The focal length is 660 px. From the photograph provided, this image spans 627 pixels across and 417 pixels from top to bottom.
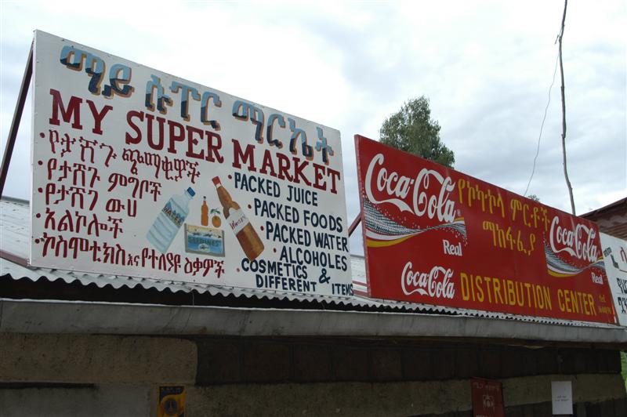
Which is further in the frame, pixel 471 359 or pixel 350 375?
pixel 471 359

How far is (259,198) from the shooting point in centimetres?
509

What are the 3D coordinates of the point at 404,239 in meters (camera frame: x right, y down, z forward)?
(0.85, 0.29, 6.17)

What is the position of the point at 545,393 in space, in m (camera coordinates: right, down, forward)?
(2.97, 2.37, 8.46)

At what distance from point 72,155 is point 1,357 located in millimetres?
1254

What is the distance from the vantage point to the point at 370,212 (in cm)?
593

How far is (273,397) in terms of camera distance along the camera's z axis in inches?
203

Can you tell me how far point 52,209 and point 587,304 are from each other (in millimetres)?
7096

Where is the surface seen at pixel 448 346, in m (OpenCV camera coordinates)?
(1.46, 1.50, 7.14)

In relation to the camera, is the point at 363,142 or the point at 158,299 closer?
the point at 158,299

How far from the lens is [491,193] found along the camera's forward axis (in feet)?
24.8

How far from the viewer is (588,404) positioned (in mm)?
9383

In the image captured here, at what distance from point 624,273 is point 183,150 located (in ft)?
25.7

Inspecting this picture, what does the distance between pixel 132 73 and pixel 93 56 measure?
291mm

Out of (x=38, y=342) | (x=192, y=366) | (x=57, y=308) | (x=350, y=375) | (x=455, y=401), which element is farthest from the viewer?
(x=455, y=401)

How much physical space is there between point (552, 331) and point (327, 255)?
2.95 m

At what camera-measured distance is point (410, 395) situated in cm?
642

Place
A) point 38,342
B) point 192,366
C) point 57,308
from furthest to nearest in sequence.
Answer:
point 192,366 → point 38,342 → point 57,308

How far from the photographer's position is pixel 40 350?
3914mm

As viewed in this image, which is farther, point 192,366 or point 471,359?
point 471,359

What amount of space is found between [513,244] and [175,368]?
455cm

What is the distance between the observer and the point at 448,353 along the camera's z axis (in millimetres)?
7113

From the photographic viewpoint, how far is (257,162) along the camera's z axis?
5.19 meters
